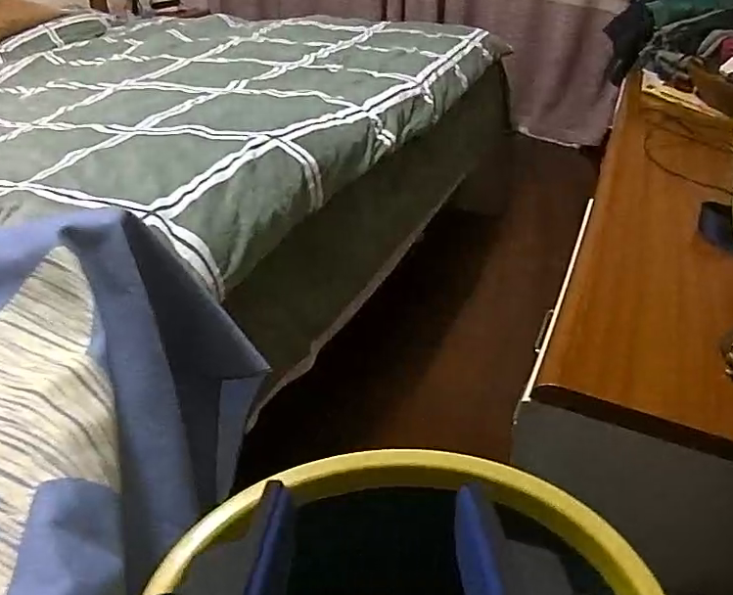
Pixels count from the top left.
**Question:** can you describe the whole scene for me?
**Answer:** it's a bedroom with a bed under a green cover with white crossing lines, and a brown wood-topped piece of furniture on the right with clothes and other things piled at its far end. a dark floor runs between them toward pinkish curtains at the back. some blue and striped fabric is close by on the left, and a yellow rim with dark blue gripper fingers shows at the bottom.

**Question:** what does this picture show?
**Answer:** a bedroom with a green-covered bed on the left and a cluttered wood-topped surface on the right, seen from a gripper's camera.

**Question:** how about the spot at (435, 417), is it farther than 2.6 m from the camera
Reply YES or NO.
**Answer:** NO

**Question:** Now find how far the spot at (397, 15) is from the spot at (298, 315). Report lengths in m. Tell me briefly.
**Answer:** They're about 2.227 m apart.

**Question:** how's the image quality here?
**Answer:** a bit dim and soft

